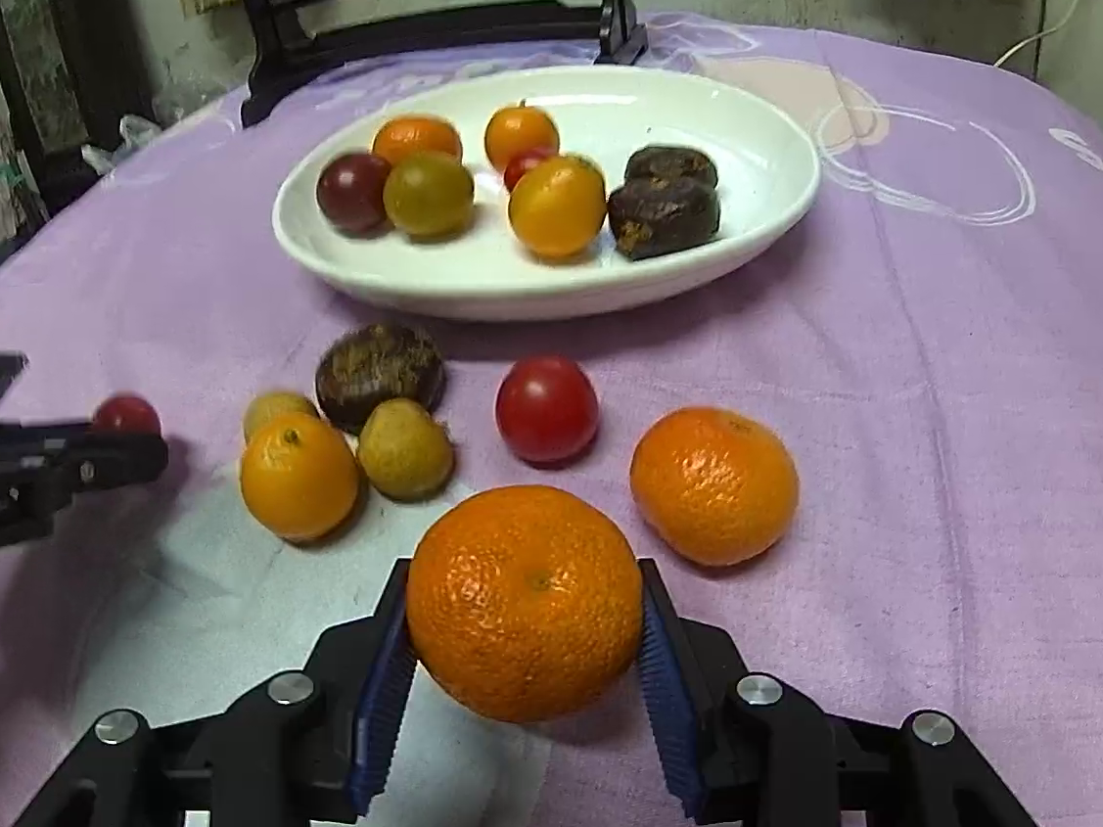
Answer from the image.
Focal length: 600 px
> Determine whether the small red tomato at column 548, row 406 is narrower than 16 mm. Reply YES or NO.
NO
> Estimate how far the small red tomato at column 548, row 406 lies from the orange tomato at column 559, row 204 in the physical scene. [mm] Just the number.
87
